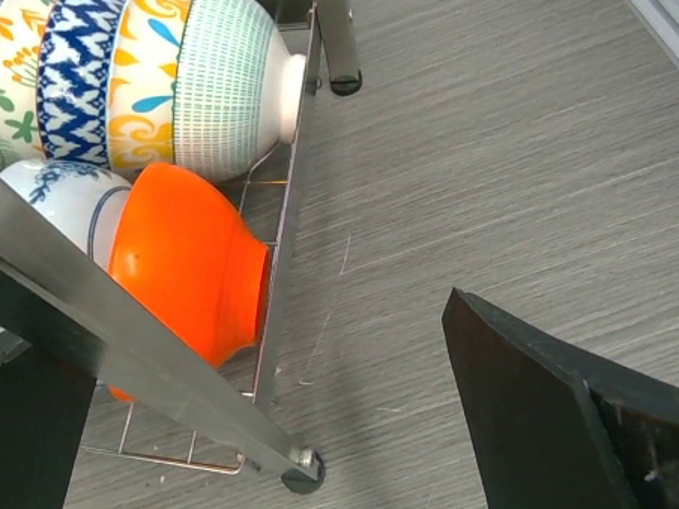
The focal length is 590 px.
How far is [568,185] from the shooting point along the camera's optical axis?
36.1 cm

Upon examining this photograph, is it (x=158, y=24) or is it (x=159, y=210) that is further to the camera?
(x=158, y=24)

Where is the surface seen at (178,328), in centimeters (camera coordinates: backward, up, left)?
(-23.2, -2.9, 6.5)

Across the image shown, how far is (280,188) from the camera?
0.389 metres

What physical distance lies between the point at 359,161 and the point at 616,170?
0.152m

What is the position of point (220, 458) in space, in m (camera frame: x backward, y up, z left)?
(-0.320, -0.111, 0.065)

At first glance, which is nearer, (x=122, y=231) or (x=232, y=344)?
(x=122, y=231)

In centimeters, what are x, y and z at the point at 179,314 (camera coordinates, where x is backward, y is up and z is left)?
(-23.1, -2.4, 6.4)

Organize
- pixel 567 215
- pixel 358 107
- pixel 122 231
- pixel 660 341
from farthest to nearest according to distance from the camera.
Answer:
pixel 358 107
pixel 567 215
pixel 660 341
pixel 122 231

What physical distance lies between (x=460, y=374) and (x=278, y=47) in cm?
21.7

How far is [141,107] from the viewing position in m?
0.279

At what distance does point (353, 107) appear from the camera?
407 millimetres

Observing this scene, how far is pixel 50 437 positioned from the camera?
0.112 metres

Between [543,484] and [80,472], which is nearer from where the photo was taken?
[543,484]

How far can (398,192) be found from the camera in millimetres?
374

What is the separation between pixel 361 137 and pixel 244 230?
15.6 cm

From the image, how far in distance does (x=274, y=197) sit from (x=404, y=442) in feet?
0.564

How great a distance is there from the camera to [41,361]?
0.352 feet

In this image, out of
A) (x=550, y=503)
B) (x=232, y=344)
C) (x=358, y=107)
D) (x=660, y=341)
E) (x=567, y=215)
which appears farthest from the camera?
(x=358, y=107)

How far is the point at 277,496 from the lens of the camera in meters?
0.309

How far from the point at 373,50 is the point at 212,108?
0.187 m

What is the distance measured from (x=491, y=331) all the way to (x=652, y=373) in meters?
0.231

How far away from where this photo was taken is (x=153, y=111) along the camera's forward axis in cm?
28.2
